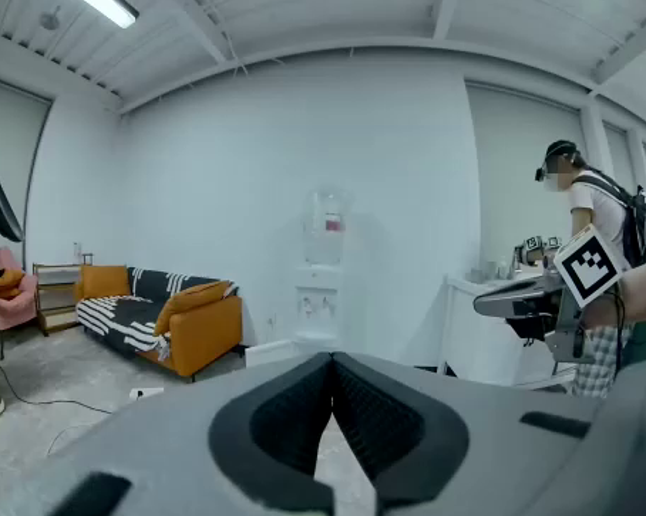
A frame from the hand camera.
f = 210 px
Question: Distance to pixel column 359, row 222 exceeds distance to the orange sofa @ column 179, row 329 by how much in centimetres? Round it.
Answer: Measured from the camera, pixel column 359, row 222 sits behind the orange sofa @ column 179, row 329 by 43 centimetres.

Question: From where the camera is, is pixel column 298, row 293 the more distant one compared to the pale wall @ column 343, row 144?
Answer: no

Question: Is pixel column 171, row 280 nearer than 400 centimetres to the camera or not?
Answer: yes

Question: Which is the closer of the two, pixel column 145, row 269 or pixel column 248, row 186?
Answer: Of pixel column 145, row 269 and pixel column 248, row 186, the shallower in depth is pixel column 248, row 186.

Question: Estimate the camera's range to pixel column 229, row 151. Answer in centimetres. Round it.
Answer: The image puts pixel column 229, row 151 at a depth of 171 centimetres.

Question: Report the depth value at pixel column 184, row 117. Answer in centimetres. Round it.
Answer: Pixel column 184, row 117 lies at roughly 182 centimetres from the camera.

